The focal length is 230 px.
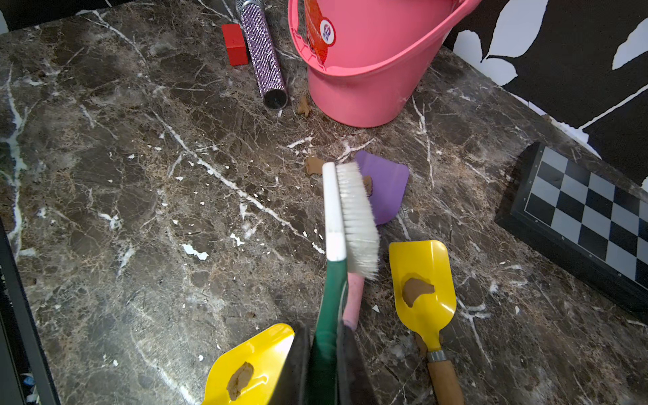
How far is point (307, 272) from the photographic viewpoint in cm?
25.0

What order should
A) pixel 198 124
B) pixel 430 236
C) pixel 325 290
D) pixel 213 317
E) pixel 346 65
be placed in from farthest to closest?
pixel 198 124 > pixel 430 236 > pixel 346 65 > pixel 213 317 > pixel 325 290

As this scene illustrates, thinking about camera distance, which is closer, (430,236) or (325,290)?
(325,290)

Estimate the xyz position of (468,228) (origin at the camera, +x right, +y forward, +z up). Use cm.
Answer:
(19.1, 29.4, -2.5)

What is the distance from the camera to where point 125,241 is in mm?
243

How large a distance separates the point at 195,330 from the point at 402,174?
28.0 centimetres

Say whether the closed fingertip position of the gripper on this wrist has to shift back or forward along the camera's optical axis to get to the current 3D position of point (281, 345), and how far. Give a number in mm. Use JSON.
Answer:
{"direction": "forward", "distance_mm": 113}

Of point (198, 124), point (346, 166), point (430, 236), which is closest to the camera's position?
point (346, 166)

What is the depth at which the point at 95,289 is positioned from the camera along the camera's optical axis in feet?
0.728

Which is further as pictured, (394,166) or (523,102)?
(523,102)

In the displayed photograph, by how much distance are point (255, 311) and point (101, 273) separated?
160 mm

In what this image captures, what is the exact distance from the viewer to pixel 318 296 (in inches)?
9.48

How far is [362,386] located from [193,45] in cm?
49.8

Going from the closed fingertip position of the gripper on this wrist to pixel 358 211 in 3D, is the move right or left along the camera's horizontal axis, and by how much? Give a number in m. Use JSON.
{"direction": "right", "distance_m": 0.021}

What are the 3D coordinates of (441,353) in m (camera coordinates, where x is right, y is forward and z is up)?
(0.114, 0.214, -0.128)

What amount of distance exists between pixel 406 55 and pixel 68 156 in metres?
0.406

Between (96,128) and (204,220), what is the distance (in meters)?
0.199

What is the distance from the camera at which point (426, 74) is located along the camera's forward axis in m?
0.418

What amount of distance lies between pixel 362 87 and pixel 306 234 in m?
0.179

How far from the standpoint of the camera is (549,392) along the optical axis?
8.91 inches

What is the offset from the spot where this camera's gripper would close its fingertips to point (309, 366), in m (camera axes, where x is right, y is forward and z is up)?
(-0.004, -0.017, 0.000)

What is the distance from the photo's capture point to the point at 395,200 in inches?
11.10

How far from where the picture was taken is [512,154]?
1.170ft

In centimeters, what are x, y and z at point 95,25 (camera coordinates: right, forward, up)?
(-37.8, 38.0, 28.7)

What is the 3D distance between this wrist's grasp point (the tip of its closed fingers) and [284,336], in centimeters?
13.2

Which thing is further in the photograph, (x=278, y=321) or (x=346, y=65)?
(x=346, y=65)

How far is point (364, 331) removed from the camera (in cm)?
23.2
